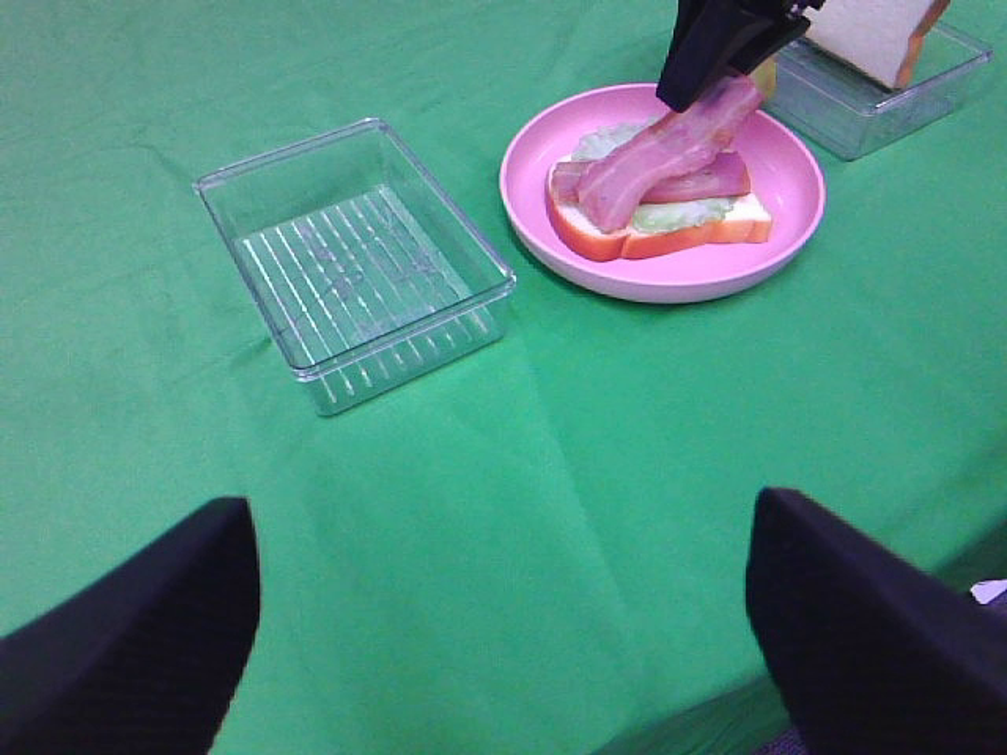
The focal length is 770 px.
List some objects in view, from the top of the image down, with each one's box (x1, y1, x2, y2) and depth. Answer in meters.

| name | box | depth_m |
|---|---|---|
| pink plate | [500, 83, 826, 302] | 0.534 |
| bread slice | [546, 192, 773, 263] | 0.499 |

